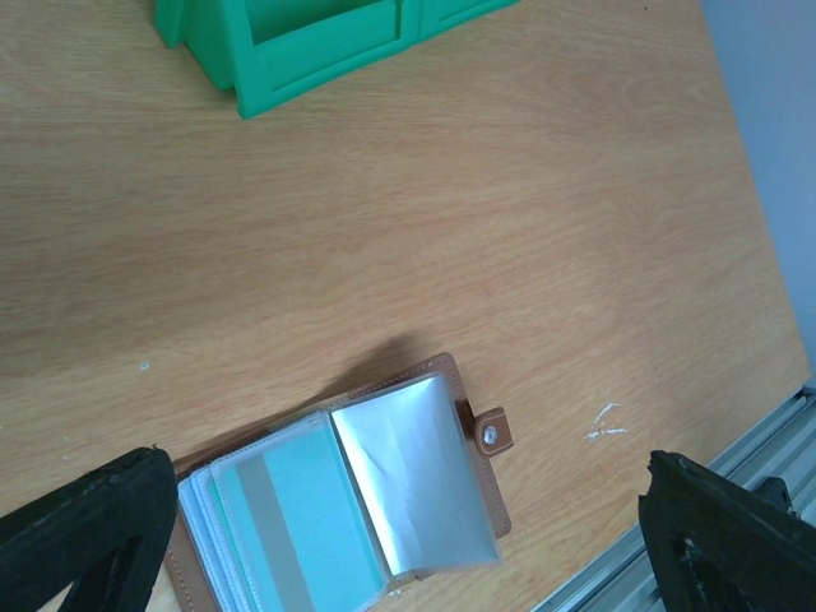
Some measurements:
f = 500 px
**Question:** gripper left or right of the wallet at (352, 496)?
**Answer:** right

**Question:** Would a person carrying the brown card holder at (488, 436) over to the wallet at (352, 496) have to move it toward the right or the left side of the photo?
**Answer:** left

